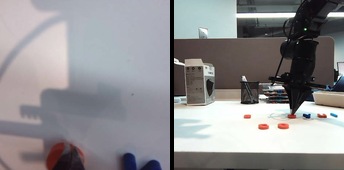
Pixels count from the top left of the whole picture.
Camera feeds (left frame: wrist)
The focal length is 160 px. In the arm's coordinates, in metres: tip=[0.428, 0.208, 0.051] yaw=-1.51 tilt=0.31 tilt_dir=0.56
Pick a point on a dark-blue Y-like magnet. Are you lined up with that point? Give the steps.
Dark-blue Y-like magnet: at (153, 168)
Going straight down, the gripper lands at: (75, 140)
Gap right in the image ~ 0.047 m
Gap up in the image ~ -0.011 m
Image right, in the arm's axes = (cos(yaw), sin(yaw)) = (cos(-1.51), sin(-1.51)) = (0.061, -0.998)
Image up, in the arm's axes = (-sin(yaw), cos(yaw)) = (0.998, 0.061)
Move = gap right * image right + gap up * image up = 0.047 * (0.061, -0.998) + (-0.011) * (0.998, 0.061) = (-0.008, -0.048) m
New position = tip + move = (0.428, 0.208) + (-0.008, -0.048) = (0.420, 0.160) m
Length of the move = sqrt((-0.008)**2 + (-0.048)**2) = 0.049 m
Lined up (within 0.02 m)? 0.049 >= 0.02, so no
